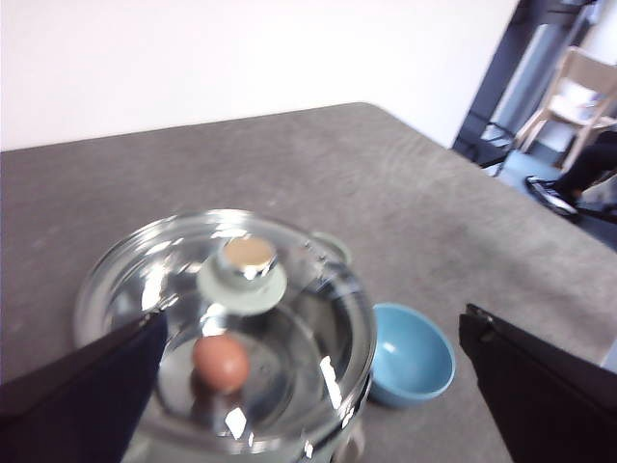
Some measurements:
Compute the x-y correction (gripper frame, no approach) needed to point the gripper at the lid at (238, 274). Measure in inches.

The in-plane displacement from the gripper axis to the lid at (238, 274) amounts to 2.2 in to the left and 2.8 in down.

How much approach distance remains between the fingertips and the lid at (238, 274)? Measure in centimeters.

17.7 cm in the pointing direction.

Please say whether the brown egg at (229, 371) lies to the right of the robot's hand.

No.

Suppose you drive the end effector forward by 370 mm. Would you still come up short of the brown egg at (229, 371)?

No.

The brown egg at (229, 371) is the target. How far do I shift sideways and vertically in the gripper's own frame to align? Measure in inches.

It's 2.9 in to the left and 6.8 in down.

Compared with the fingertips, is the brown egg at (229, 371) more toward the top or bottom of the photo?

The brown egg at (229, 371) is closer to the bottom edge than the fingertips.

